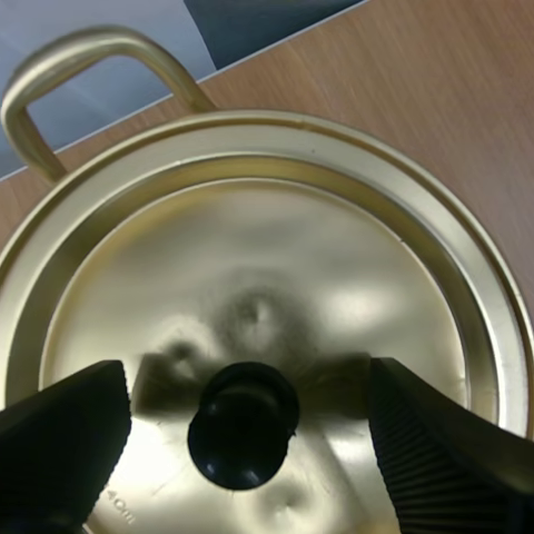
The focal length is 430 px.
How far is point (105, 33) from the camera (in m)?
0.116
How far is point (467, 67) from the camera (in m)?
0.204
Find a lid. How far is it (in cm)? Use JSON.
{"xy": [273, 238], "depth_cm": 13.6}
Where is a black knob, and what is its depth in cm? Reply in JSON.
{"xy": [244, 425], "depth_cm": 10.3}
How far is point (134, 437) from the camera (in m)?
0.133
